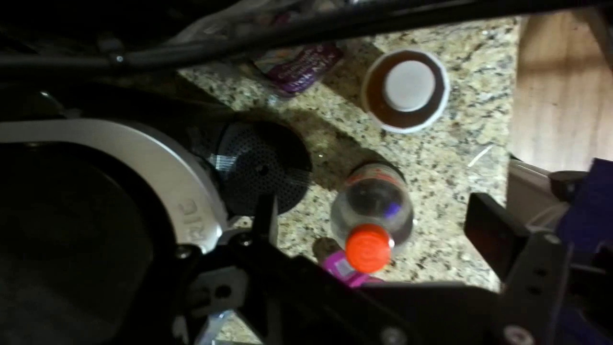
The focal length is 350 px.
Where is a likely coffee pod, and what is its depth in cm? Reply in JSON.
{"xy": [405, 86], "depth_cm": 22.4}
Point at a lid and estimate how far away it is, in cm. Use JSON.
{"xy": [367, 246], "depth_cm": 22.9}
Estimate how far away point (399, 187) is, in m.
0.30
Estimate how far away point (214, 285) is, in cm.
11.2
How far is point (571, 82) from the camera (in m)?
1.12
